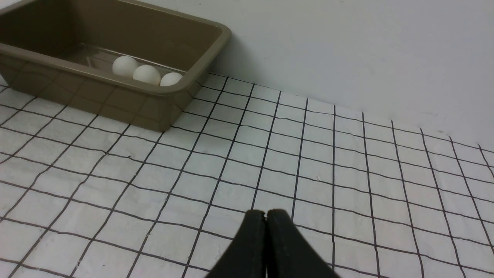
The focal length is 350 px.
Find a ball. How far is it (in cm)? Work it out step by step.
Pixel: (126, 65)
Edges: (113, 63), (136, 68)
Apparent size = sqrt((136 - 113)^2 + (68 - 63)^2) = 24 px
Physical size ≈ 3.5 cm
Depth = focal length * physical size / apparent size = 350 * 3.5 / 24 = 51.0 cm
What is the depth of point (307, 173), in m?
0.47
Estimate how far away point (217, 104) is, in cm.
55.3
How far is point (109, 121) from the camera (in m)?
0.48
